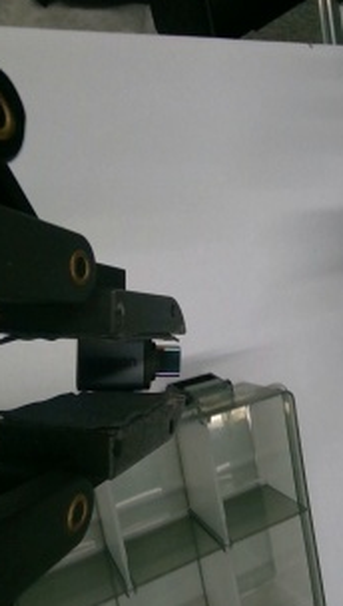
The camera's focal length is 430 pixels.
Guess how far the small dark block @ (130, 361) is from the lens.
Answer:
The small dark block @ (130, 361) sits about 91 mm away.
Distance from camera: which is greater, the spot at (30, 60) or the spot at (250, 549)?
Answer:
Looks like the spot at (250, 549).
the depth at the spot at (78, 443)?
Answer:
Looks like 71 mm.
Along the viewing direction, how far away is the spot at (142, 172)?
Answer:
Approximately 232 mm.
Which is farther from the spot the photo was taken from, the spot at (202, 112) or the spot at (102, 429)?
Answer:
The spot at (202, 112), I'd say.
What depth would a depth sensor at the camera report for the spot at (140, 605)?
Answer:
Depth: 222 mm.
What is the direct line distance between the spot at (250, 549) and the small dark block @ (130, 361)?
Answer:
It's about 214 mm.
